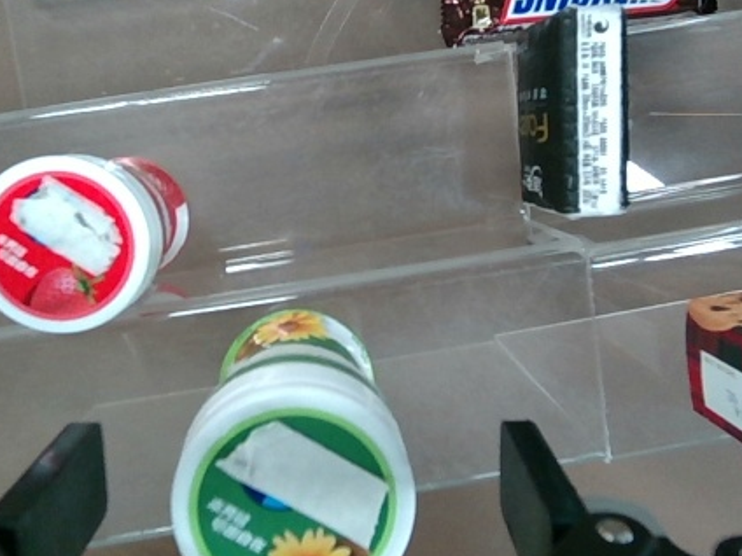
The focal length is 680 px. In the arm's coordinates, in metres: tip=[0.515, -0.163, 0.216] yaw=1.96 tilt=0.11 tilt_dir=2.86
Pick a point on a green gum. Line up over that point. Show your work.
Green gum: pixel (294, 490)
Spot straight below the gripper: (305, 431)
Gap right in the picture ~ -0.002 m
Gap up in the picture ~ -0.009 m
Picture right, in the arm's axes = (cos(yaw), sin(yaw)) = (cos(1.96), sin(1.96)) = (-0.379, 0.925)
Picture up, in the arm's axes = (-sin(yaw), cos(yaw)) = (-0.925, -0.379)
Move = gap right * picture right + gap up * picture up = -0.002 * (-0.379, 0.925) + (-0.009) * (-0.925, -0.379) = (0.009, 0.002) m
Target = tip + move = (0.515, -0.163) + (0.009, 0.002) = (0.524, -0.161) m
Distance to move = sqrt(0.009**2 + 0.002**2) = 0.009 m
Lined up before moving (within 0.02 m)? 0.009 < 0.02, so yes
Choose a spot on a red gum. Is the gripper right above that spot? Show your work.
Red gum: pixel (74, 238)
Spot straight below the gripper: (305, 431)
Gap right in the picture ~ -0.069 m
Gap up in the picture ~ 0.041 m
Picture right, in the arm's axes = (cos(yaw), sin(yaw)) = (cos(1.96), sin(1.96)) = (-0.379, 0.925)
Picture up, in the arm's axes = (-sin(yaw), cos(yaw)) = (-0.925, -0.379)
Move = gap right * picture right + gap up * picture up = -0.069 * (-0.379, 0.925) + 0.041 * (-0.925, -0.379) = (-0.012, -0.079) m
Target = tip + move = (0.515, -0.163) + (-0.012, -0.079) = (0.503, -0.242) m
Distance to move = sqrt((-0.012)**2 + (-0.079)**2) = 0.080 m
Lined up (within 0.02 m)? 0.080 >= 0.02, so no
